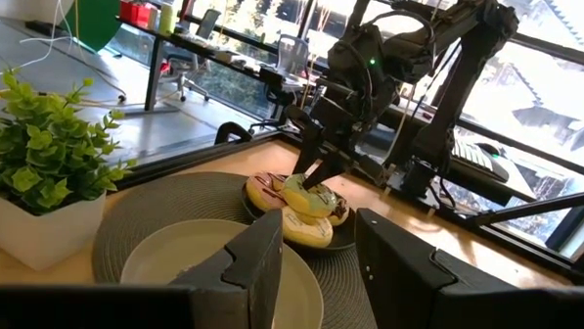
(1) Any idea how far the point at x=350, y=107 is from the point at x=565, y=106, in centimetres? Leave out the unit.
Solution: 356.7
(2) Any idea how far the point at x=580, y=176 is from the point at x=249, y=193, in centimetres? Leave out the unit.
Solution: 383.2
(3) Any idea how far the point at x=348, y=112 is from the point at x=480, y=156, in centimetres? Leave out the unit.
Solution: 95.8
